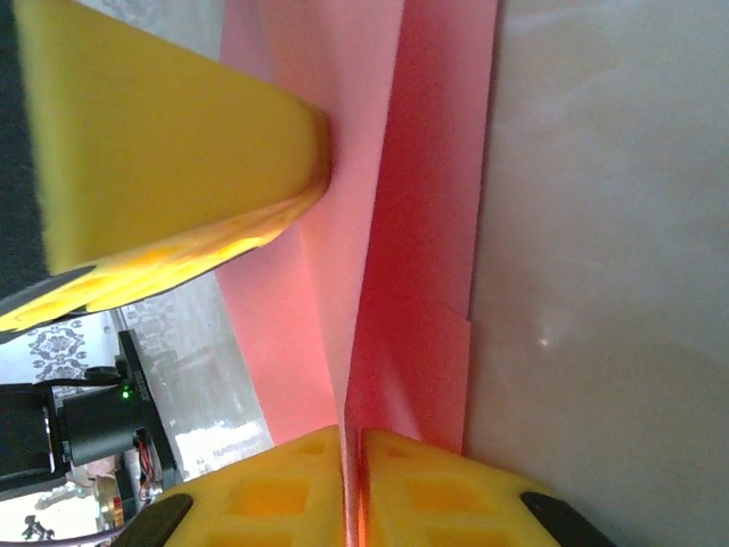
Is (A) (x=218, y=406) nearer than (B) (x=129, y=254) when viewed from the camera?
No

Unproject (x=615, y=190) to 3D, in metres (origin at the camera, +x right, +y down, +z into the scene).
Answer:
(0.030, -0.010, 0.053)

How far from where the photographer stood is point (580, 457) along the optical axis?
0.202 ft

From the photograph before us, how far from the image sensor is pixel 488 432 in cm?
7.5

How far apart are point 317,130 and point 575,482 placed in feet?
0.215

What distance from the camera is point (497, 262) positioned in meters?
0.069

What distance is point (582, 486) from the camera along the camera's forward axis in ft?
0.203

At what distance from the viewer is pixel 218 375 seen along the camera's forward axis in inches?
8.23

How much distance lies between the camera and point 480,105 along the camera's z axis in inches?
2.62

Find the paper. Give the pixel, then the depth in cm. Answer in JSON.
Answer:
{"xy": [422, 228], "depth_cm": 7.8}

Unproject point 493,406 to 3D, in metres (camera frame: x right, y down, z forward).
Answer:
(0.021, 0.021, 0.073)

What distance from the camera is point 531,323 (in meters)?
0.065

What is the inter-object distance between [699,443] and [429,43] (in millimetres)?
66

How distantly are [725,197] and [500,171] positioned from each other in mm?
28

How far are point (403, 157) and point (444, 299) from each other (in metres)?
0.026

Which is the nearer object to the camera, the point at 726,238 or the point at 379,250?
the point at 726,238

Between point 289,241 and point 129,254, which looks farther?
point 289,241

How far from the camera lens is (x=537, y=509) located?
0.059m
